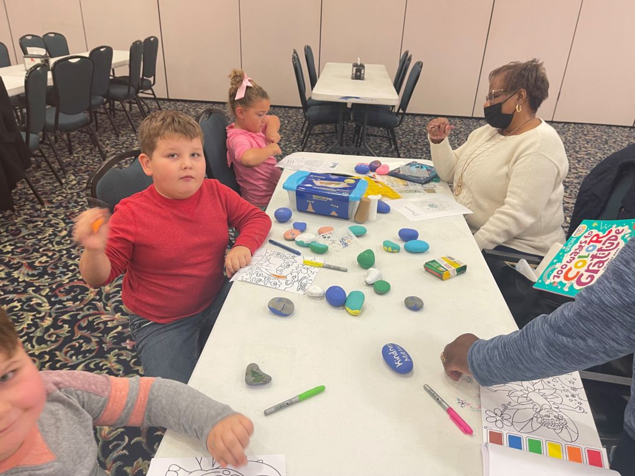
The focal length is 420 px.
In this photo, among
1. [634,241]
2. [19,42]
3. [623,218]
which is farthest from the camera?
[19,42]

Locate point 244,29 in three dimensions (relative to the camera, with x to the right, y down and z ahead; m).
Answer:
(-1.01, -2.89, 5.83)

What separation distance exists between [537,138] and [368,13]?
4.77m

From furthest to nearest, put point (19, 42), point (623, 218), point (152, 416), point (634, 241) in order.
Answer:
1. point (19, 42)
2. point (623, 218)
3. point (152, 416)
4. point (634, 241)

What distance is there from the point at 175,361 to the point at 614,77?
22.3ft

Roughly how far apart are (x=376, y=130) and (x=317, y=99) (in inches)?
86.0

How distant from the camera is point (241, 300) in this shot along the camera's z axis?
3.62ft

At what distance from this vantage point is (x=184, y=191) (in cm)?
124

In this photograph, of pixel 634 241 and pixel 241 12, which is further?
pixel 241 12

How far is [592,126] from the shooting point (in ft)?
19.7

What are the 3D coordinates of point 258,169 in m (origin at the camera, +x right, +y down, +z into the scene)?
(-0.29, -0.34, 2.09)

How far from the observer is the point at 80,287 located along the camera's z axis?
2389mm

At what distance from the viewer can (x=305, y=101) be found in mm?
4184

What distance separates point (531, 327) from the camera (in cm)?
75

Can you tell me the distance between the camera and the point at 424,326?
40.7 inches

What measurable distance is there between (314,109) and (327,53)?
78.5 inches

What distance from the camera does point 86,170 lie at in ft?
12.9

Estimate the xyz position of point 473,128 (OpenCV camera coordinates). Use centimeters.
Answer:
(206, -145, 558)

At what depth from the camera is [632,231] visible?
1.14 meters

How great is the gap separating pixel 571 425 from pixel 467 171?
1.25 metres

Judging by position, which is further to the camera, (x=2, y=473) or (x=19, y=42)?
(x=19, y=42)

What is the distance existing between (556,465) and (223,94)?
6.28 meters

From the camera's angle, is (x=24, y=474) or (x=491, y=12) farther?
(x=491, y=12)
